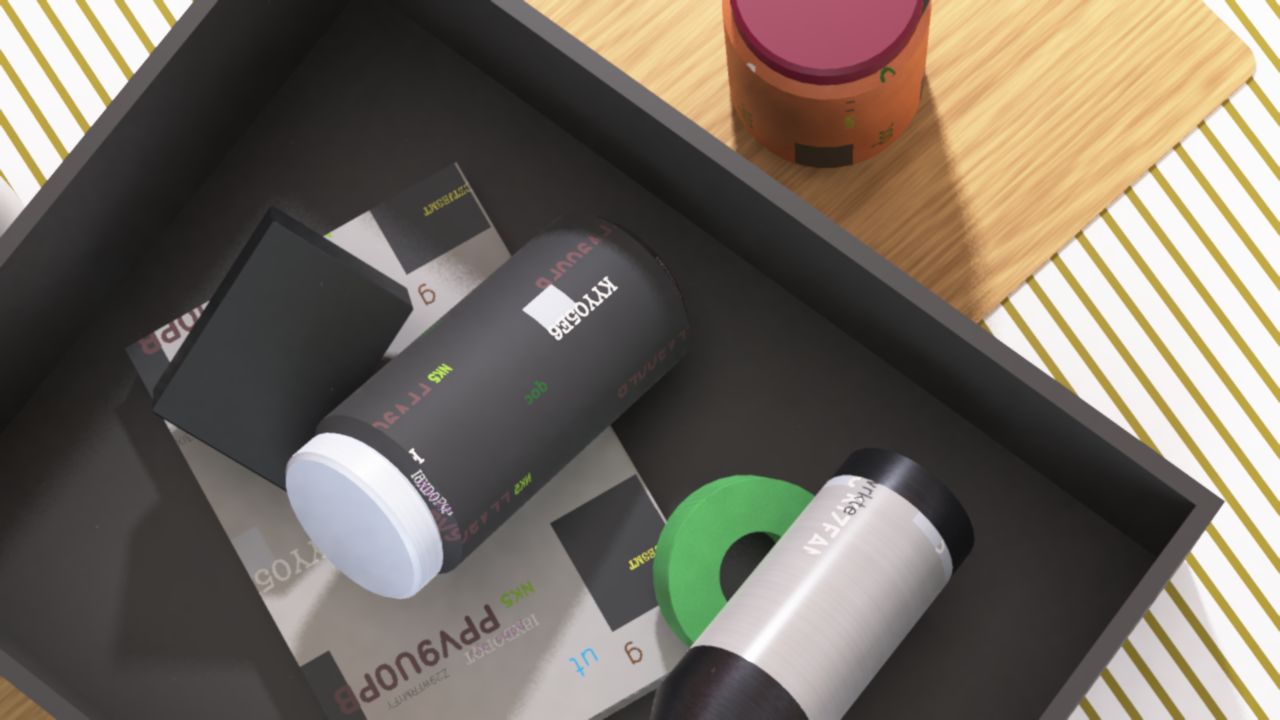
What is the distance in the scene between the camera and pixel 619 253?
1.171 meters

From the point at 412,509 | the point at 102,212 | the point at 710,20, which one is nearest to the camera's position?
the point at 412,509

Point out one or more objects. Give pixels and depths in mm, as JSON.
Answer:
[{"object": "jar", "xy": [488, 405], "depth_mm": 1127}]

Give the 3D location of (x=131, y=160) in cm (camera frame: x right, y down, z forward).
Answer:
(-18.7, -7.3, 117.5)

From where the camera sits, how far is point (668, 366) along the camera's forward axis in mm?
1191

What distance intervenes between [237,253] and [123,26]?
0.108 meters

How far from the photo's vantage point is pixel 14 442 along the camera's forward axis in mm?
1238

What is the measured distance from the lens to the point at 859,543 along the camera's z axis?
3.660ft

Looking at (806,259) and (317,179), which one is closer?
(806,259)

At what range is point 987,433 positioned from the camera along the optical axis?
47.82 inches

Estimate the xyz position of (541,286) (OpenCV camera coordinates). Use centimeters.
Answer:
(-3.6, -2.7, 115.8)

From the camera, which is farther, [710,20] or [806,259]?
[710,20]

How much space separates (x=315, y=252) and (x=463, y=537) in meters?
0.120

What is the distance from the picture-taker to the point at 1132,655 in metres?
1.201

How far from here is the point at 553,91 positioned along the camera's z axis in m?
1.205

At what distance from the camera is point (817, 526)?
1124mm

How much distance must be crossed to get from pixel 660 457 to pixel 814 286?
91 millimetres

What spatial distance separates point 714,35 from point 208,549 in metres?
0.282
